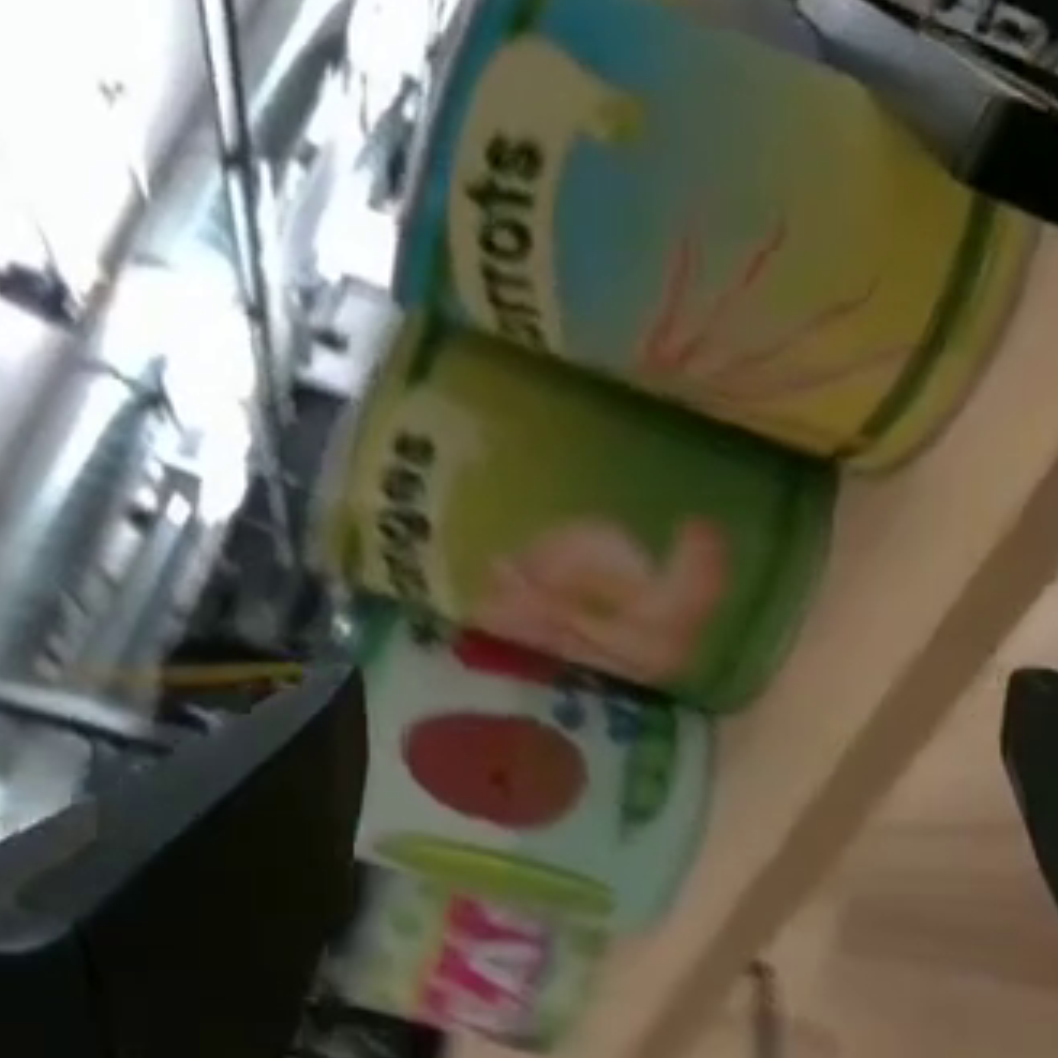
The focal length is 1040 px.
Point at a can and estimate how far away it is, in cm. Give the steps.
Location: (686, 217)
Endpoints: (434, 93), (1013, 308)
Size in the image = √((1013 - 434)² + (308 - 93)²) = 618 px
True size ≈ 9.9 cm
Distance from the camera = focal length · true size / size in the image = 1040 · 9.9 / 618 = 16.7 cm
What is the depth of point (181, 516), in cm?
418.1
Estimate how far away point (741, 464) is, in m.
0.214
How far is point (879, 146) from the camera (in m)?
0.168
